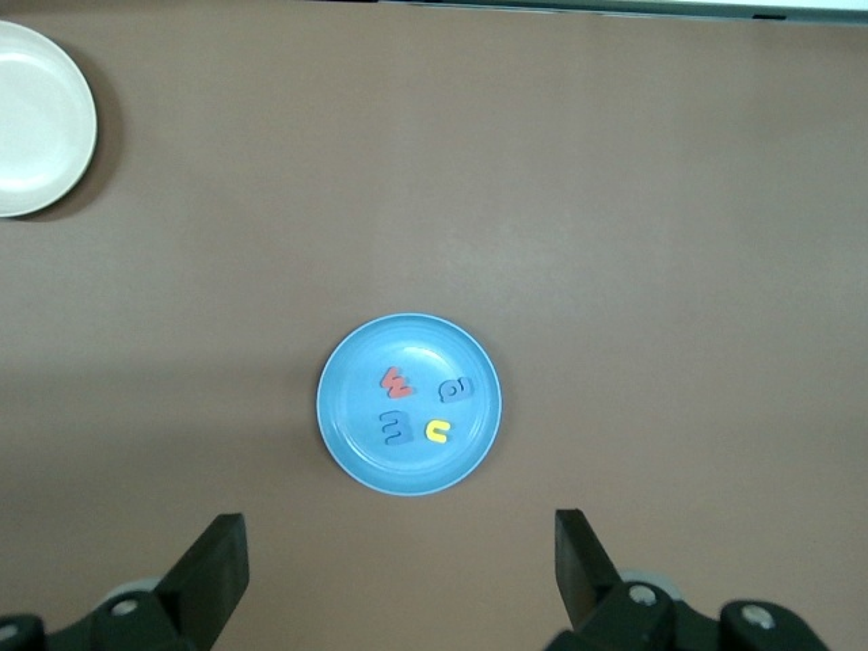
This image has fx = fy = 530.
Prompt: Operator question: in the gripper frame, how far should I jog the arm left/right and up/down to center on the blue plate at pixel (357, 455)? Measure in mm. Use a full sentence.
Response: In the gripper's frame, pointing the fingers straight at the blue plate at pixel (357, 455) calls for a shift of 72 millimeters to the left and 126 millimeters down.

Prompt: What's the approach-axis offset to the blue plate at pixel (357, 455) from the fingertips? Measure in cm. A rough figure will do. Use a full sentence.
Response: In the gripper's forward direction, the gap from the tips to the blue plate at pixel (357, 455) measures 40 centimeters.

